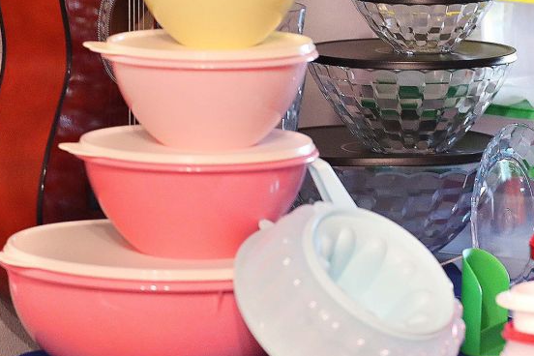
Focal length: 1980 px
1. what length is the pink bowl lid at (162, 154)
I need it in m. Format: JSON
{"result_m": 0.29}
2. what depth is the pink bowl lid at (162, 154) at
I need it in m. Format: JSON
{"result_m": 2.14}
